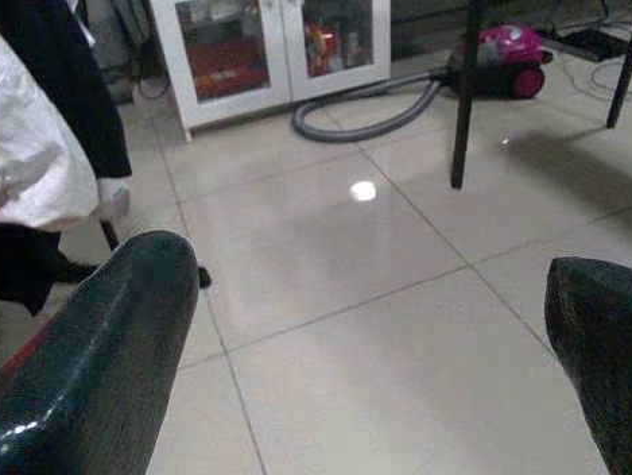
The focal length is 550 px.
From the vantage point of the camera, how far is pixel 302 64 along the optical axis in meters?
1.603

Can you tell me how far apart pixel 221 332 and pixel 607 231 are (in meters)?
0.838

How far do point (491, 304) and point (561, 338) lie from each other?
1009 mm

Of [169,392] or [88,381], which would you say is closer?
[88,381]

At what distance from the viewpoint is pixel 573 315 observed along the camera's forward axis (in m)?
0.090

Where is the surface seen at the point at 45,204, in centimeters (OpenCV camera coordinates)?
(-32.0, -4.0, 66.0)

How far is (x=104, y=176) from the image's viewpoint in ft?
2.559

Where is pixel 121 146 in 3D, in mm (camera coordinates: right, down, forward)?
(-272, -129, 779)

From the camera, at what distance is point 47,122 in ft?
2.031

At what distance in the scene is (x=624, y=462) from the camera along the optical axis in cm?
7.7

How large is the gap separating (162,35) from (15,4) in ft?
2.765

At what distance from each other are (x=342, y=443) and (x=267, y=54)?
3.586ft

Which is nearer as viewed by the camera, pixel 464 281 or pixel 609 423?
pixel 609 423

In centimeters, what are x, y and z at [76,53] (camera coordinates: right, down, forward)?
(-29.7, -22.8, 68.2)

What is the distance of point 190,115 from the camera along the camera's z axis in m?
1.583

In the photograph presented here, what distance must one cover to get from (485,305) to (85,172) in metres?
0.738

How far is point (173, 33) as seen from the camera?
56.40 inches

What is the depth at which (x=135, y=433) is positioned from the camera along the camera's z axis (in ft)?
0.250

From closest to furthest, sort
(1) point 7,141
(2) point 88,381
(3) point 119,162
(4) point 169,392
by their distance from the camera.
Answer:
(2) point 88,381 < (4) point 169,392 < (1) point 7,141 < (3) point 119,162

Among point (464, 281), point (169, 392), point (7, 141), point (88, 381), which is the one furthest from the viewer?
point (464, 281)

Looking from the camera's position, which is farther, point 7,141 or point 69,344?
point 7,141

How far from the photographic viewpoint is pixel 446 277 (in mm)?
1119

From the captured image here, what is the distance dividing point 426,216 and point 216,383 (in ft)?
1.971
